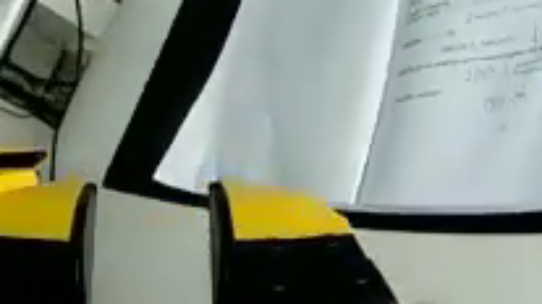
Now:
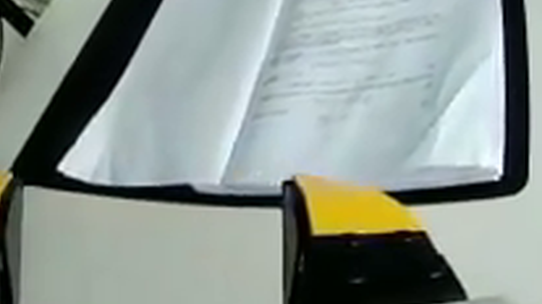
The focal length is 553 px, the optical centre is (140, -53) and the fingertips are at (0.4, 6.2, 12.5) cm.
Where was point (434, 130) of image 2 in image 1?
out of view
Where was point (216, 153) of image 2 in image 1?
[348, 156]
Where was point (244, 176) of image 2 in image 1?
[389, 190]
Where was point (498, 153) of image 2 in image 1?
out of view
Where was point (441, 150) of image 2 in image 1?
out of view
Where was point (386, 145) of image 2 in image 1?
out of view
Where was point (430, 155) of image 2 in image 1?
out of view
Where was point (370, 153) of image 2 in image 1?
out of view
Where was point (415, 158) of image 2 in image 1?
out of view
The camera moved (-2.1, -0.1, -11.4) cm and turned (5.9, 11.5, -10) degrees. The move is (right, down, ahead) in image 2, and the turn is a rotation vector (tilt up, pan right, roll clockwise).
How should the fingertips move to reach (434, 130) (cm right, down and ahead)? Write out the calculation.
In image 1: out of view, so can't triangulate
Depth by eye ~ 26.3 cm
Right of the camera ~ 16.3 cm
Down from the camera ~ 10.1 cm
Offset = (right, down, depth) - fingertips = (16.3, 10.1, 26.3) - (0.4, 6.2, 12.5) = (15.9, 3.9, 13.8) cm
Between the fingers? no
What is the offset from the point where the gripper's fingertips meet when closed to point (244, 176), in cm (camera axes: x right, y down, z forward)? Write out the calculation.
In image 1: (389, 190)
Lens distortion: too large to triangulate
Depth by eye ~ 33.6 cm
Right of the camera ~ 6.8 cm
Down from the camera ~ 15.1 cm
Offset = (right, down, depth) - fingertips = (6.8, 15.1, 33.6) - (0.4, 6.2, 12.5) = (6.4, 8.9, 21.1) cm
Between the fingers? no
